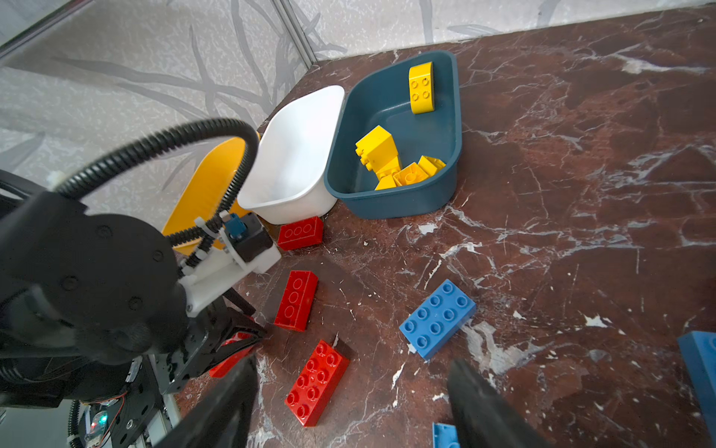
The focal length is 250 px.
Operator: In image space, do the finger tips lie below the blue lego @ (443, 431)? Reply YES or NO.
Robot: NO.
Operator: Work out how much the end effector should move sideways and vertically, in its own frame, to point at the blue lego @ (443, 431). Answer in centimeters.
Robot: Right by 7.4 centimeters / down by 12.8 centimeters.
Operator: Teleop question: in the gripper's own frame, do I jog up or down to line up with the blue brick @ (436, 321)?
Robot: Down.
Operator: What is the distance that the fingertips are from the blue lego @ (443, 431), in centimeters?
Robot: 15.4 centimeters.
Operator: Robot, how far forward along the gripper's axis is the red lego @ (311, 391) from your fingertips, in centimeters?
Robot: 8.7 centimeters.
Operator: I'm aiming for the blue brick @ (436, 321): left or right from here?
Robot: Right.
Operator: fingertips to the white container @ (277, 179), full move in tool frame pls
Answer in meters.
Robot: Left by 0.128 meters / down by 0.053 meters / forward by 0.396 meters.
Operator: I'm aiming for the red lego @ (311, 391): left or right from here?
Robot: Left.
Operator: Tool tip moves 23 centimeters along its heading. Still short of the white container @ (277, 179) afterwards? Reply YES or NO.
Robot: YES.
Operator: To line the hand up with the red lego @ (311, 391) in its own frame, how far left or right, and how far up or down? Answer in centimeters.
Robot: Left by 3.3 centimeters / down by 15.1 centimeters.
